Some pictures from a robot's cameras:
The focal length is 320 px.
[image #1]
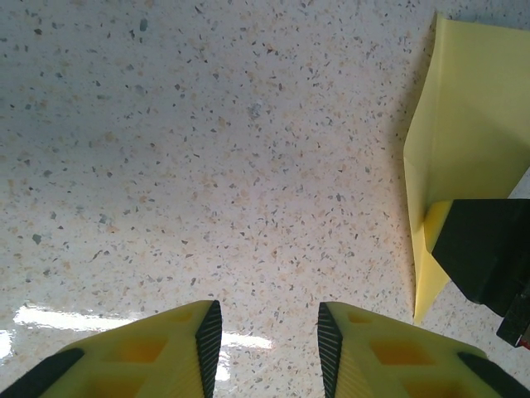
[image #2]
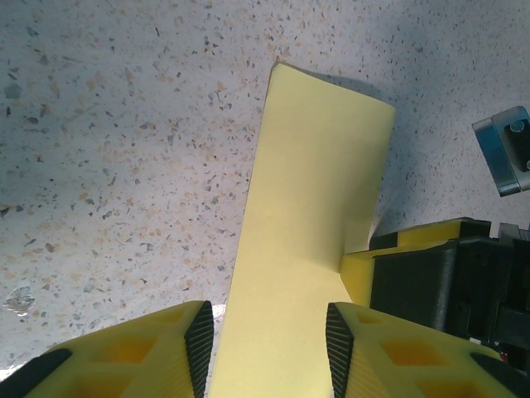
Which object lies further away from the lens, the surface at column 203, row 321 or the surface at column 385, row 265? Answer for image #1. surface at column 385, row 265
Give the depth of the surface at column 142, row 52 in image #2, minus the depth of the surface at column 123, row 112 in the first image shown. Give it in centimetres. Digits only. -2.0
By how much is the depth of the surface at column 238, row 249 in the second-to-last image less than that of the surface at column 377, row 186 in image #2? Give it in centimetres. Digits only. 6.1
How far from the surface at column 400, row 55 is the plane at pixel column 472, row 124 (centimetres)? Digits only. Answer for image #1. 8.2
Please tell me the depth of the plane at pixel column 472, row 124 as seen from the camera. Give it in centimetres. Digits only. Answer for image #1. 23.2
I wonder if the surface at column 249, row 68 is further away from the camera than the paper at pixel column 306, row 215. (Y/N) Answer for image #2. N
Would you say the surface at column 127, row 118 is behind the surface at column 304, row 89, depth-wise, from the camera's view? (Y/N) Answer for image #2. N
